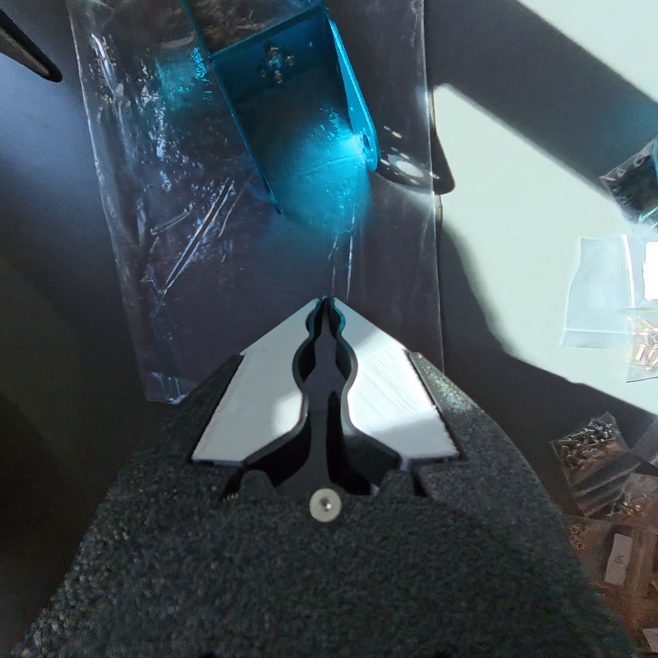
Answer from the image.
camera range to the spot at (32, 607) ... 7 inches.
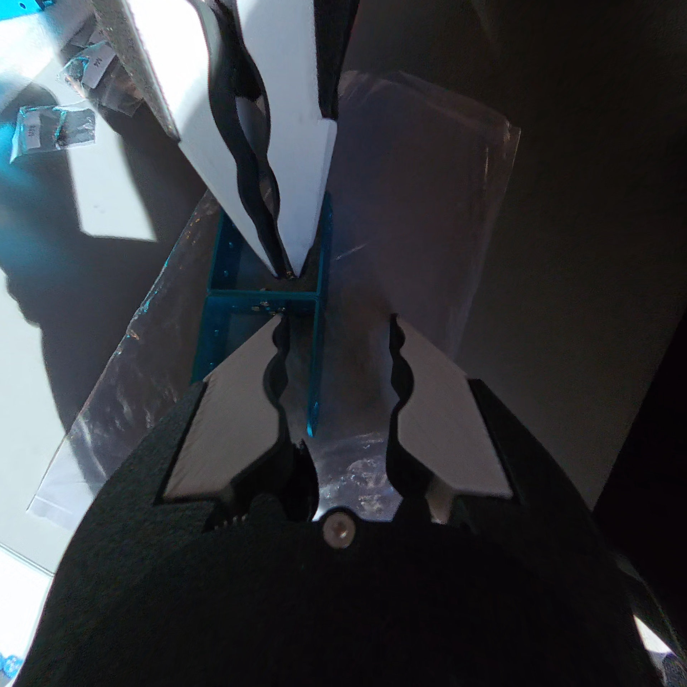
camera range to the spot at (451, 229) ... 7 inches.
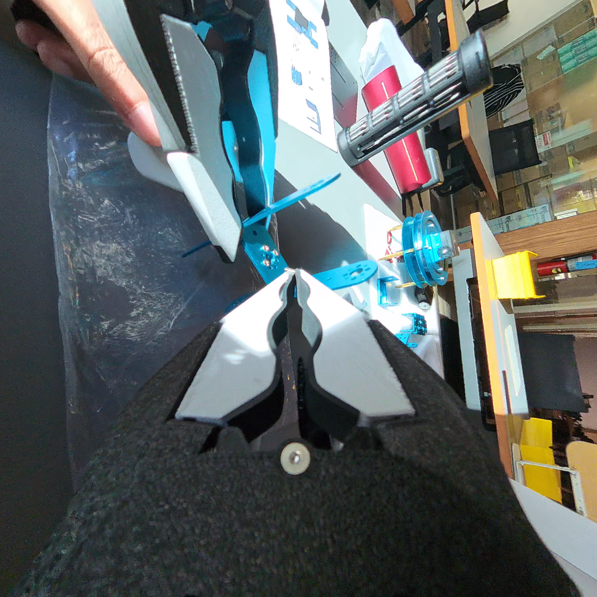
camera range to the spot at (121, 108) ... 5 inches.
